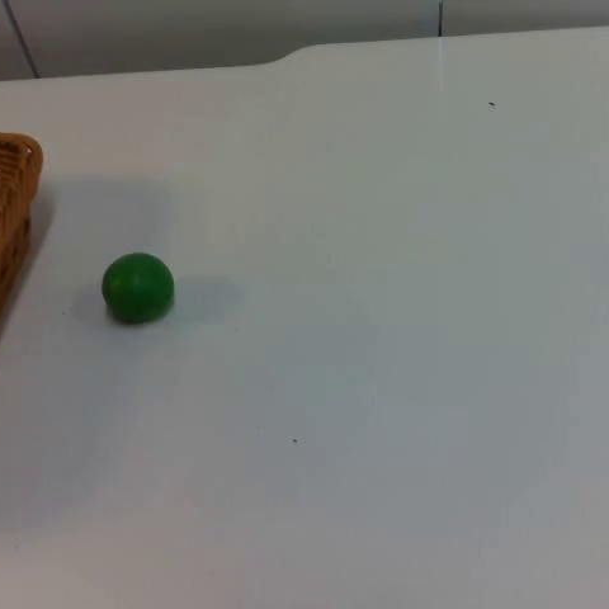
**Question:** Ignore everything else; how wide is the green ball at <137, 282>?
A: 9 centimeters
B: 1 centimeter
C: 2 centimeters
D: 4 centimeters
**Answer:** D: 4 centimeters

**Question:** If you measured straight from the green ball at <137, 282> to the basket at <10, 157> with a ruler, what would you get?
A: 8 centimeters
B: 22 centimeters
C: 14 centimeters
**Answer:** C: 14 centimeters

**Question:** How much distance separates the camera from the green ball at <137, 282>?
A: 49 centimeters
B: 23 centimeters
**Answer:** A: 49 centimeters

